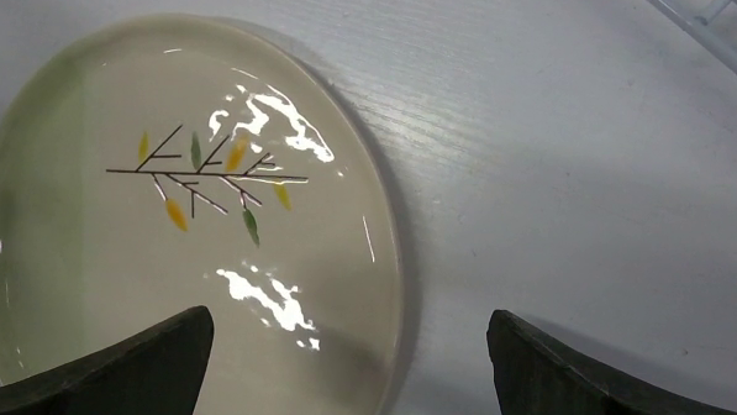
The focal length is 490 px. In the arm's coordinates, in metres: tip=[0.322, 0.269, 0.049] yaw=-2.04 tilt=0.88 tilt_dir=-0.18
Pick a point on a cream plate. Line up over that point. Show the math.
Cream plate: pixel (173, 171)
Going straight down, the gripper lands at: (380, 307)
Error right in the image ≈ -0.089 m
Error up in the image ≈ 0.054 m
Image right, in the arm's axes = (cos(yaw), sin(yaw)) = (cos(-2.04), sin(-2.04)) = (-0.452, -0.892)
Image up, in the arm's axes = (-sin(yaw), cos(yaw)) = (0.892, -0.452)
Move = error right × image right + error up × image up = -0.089 × (-0.452, -0.892) + 0.054 × (0.892, -0.452) = (0.088, 0.055) m
Goal = tip + move = (0.322, 0.269) + (0.088, 0.055) = (0.410, 0.324) m
Length of the move = √(0.088² + 0.055²) = 0.104 m
Already lined up (within 0.02 m)? 0.104 ≥ 0.02, so no
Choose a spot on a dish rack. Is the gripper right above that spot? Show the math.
Dish rack: pixel (703, 31)
Going straight down, the gripper lands at: (380, 307)
Error right in the image ≈ 0.100 m
Error up in the image ≈ 0.086 m
Image right, in the arm's axes = (cos(yaw), sin(yaw)) = (cos(-2.04), sin(-2.04)) = (-0.452, -0.892)
Image up, in the arm's axes = (-sin(yaw), cos(yaw)) = (0.892, -0.452)
Move = error right × image right + error up × image up = 0.100 × (-0.452, -0.892) + 0.086 × (0.892, -0.452) = (0.032, -0.128) m
Goal = tip + move = (0.322, 0.269) + (0.032, -0.128) = (0.354, 0.141) m
Length of the move = √(0.032² + (-0.128)²) = 0.132 m
Lined up (within 0.02 m)? 0.132 ≥ 0.02, so no
